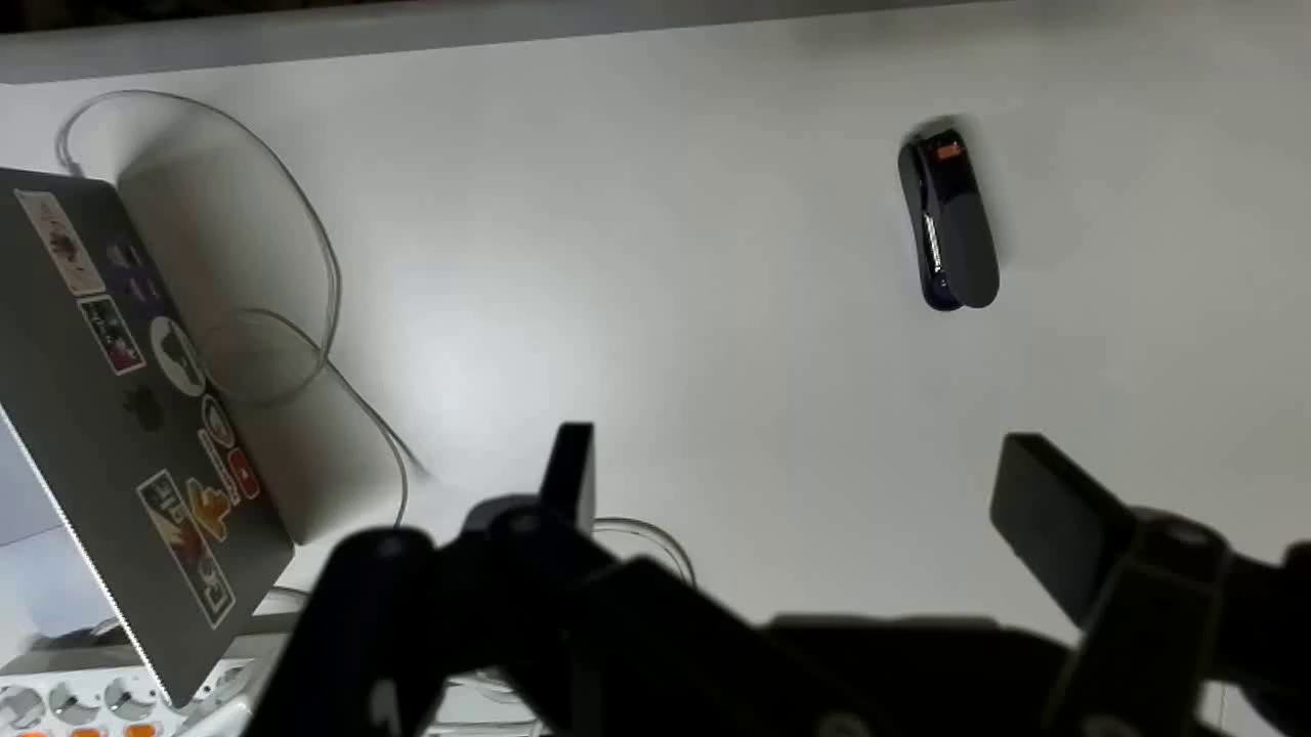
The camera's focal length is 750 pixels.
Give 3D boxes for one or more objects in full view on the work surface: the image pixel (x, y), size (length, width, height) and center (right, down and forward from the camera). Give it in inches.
- black stapler: [957, 255]; [4.9, 1.8, 2.0]; [8.1, -4.2, 21.4] in

